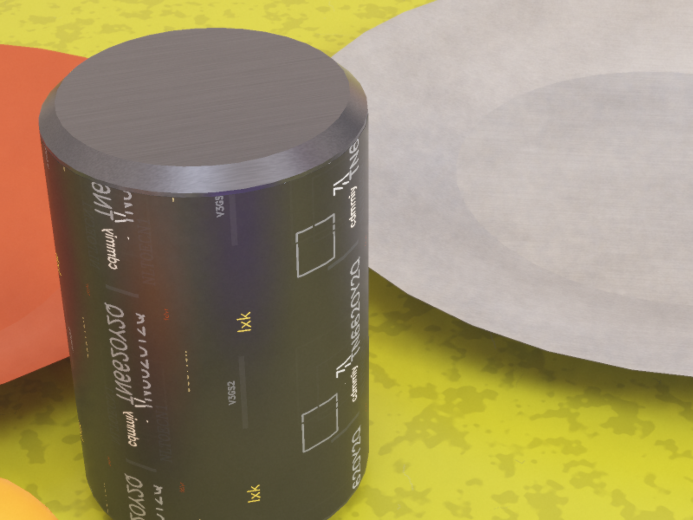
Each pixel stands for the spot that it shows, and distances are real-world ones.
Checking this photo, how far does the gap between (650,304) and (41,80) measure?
0.232m

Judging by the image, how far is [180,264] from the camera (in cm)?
33.4

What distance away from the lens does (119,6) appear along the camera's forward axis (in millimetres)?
650

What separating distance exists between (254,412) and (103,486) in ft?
0.173

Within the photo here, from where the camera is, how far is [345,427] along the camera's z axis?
0.381 meters

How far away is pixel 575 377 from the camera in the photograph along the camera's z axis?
442 millimetres

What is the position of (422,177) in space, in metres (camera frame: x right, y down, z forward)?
(0.025, -0.027, 0.519)

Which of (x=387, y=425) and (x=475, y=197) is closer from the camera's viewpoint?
(x=387, y=425)

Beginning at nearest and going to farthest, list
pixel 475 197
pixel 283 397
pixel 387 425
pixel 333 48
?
1. pixel 283 397
2. pixel 387 425
3. pixel 475 197
4. pixel 333 48

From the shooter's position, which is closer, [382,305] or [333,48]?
[382,305]

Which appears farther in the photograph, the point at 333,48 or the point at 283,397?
the point at 333,48

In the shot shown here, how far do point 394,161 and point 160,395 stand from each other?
7.38 inches

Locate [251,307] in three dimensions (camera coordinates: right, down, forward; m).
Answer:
(-0.021, 0.010, 0.342)

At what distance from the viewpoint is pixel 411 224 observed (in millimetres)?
487

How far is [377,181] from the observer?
1.664 feet

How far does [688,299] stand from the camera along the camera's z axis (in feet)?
1.530

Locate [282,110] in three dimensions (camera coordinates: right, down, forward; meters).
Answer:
(-0.014, -0.033, 0.345)

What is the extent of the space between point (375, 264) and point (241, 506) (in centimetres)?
10.5

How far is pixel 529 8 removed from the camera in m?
0.608

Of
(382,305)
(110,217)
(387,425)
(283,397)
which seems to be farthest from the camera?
(382,305)

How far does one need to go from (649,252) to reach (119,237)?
8.23 inches

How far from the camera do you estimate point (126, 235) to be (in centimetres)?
33.3

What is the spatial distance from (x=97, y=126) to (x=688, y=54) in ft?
1.039
